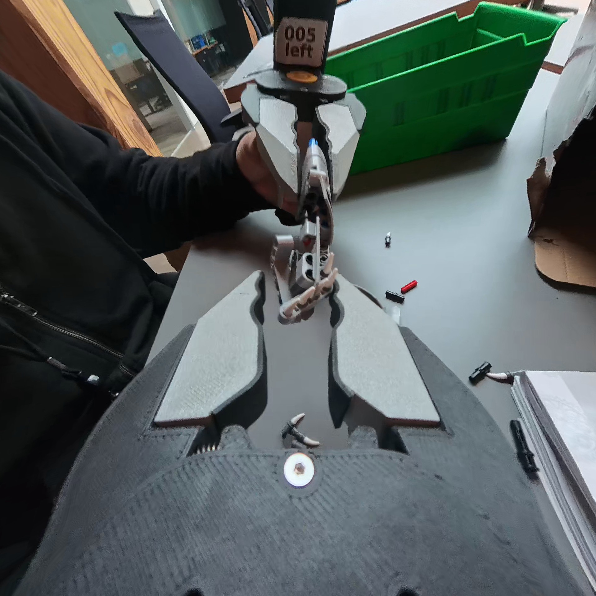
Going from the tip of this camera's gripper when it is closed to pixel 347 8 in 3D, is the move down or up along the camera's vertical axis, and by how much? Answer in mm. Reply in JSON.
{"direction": "up", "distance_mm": 1214}

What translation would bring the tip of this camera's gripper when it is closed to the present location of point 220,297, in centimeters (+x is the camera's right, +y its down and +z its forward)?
(-8.8, 1.3, 13.2)

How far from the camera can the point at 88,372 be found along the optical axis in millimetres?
283

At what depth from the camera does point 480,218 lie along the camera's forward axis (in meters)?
0.250

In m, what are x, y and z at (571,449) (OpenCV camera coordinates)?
(0.127, 0.070, 0.116)

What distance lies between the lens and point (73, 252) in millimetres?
295

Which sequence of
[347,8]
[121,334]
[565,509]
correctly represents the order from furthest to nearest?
[347,8], [121,334], [565,509]

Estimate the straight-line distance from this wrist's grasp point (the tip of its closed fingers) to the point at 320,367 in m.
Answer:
0.086

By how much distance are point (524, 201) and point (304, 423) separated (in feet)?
0.967

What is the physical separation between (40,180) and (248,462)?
0.389 meters

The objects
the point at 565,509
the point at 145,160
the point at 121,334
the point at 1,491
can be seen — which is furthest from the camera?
the point at 145,160

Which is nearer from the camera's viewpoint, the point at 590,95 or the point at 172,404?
the point at 172,404

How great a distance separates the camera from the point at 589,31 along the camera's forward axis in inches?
8.72

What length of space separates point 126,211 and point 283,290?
349 mm

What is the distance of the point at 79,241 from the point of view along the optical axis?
0.302 metres

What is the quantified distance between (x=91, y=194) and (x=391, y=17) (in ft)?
2.747

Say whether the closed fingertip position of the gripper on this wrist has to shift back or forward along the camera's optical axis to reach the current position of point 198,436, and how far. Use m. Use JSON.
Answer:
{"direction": "back", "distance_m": 0.093}

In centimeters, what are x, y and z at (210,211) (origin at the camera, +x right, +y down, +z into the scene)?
(-11.9, -11.7, 34.0)

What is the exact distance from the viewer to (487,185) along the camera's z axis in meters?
0.276

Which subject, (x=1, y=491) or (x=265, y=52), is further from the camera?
(x=265, y=52)

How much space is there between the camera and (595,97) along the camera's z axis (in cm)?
15.3

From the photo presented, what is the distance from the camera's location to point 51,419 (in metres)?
0.252

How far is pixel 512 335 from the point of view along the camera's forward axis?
176 mm

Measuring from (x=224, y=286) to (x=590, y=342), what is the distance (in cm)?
30.8

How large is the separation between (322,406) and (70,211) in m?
0.362

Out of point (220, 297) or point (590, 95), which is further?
point (220, 297)

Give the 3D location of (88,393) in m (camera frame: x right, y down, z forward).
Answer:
(-0.225, 0.102, 0.268)
